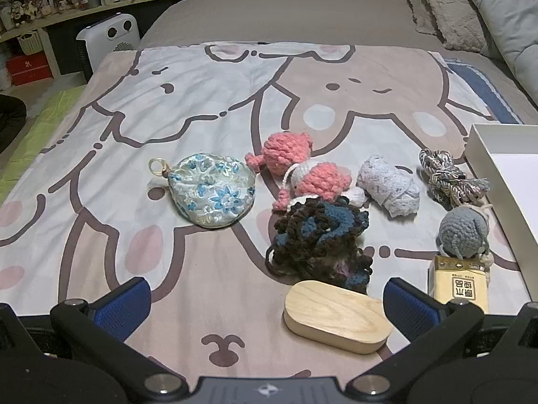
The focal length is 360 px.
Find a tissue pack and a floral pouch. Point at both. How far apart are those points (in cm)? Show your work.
Tissue pack: pixel (460, 283), depth ≈ 27.4 cm
Floral pouch: pixel (214, 196), depth ≈ 35.7 cm
Gap across the image ≈ 23.7 cm
Depth gap = 35.7 − 27.4 = 8.3 cm
Total distance = √(gap across the image² + depth gap²) = √(23.7² + 8.3²) = 25.1 cm
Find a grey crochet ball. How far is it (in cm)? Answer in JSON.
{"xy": [462, 231], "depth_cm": 30.3}
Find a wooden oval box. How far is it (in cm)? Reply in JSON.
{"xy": [337, 316], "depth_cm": 26.5}
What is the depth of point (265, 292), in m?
0.303
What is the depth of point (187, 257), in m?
0.329
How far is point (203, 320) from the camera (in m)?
0.279
